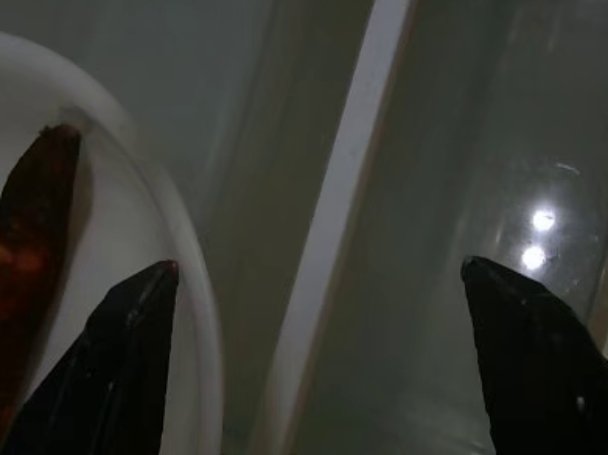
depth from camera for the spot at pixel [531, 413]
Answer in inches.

3.3 inches

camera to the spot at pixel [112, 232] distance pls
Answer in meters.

0.157 meters

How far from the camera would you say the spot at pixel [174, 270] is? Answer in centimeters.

11.0 centimeters

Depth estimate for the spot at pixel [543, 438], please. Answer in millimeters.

80 millimeters

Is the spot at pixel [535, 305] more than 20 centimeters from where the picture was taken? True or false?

false

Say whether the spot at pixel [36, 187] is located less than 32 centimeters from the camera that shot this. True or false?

true

